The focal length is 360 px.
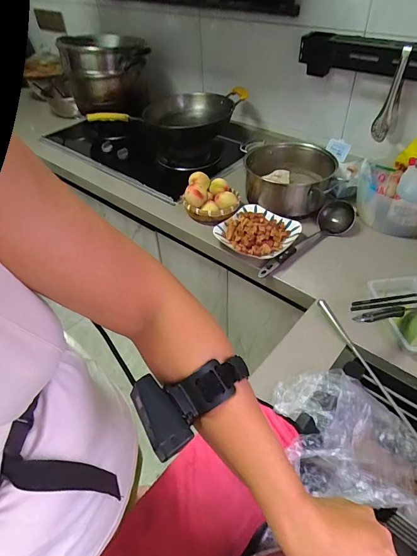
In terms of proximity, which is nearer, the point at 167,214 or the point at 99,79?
the point at 167,214

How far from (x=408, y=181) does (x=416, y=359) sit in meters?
0.427

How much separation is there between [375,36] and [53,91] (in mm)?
1335

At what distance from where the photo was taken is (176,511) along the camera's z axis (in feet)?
1.655

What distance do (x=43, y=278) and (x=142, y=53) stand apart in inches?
49.92

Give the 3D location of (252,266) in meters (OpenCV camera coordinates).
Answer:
(0.106, -0.028, 0.862)

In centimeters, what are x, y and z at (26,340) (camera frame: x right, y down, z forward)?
(-14.5, 5.0, 28.5)

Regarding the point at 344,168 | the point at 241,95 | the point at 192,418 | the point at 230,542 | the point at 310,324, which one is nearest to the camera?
the point at 192,418

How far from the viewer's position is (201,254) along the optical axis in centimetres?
102.4

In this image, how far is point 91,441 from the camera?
14.21 inches

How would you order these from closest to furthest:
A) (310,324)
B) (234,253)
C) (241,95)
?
(310,324)
(234,253)
(241,95)

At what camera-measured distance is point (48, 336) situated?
0.312 m

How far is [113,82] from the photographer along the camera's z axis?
129.5 cm

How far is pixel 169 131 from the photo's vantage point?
1174 millimetres

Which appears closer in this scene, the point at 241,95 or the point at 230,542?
the point at 230,542

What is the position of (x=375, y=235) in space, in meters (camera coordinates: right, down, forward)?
(0.456, -0.116, 0.971)

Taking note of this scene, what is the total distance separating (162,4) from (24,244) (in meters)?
1.568

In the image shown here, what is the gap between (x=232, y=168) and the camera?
1.226 m

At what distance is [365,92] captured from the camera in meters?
1.054

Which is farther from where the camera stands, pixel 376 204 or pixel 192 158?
pixel 192 158

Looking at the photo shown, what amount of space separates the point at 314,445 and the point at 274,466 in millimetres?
258

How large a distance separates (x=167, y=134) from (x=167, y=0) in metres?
0.624

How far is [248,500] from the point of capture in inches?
19.97
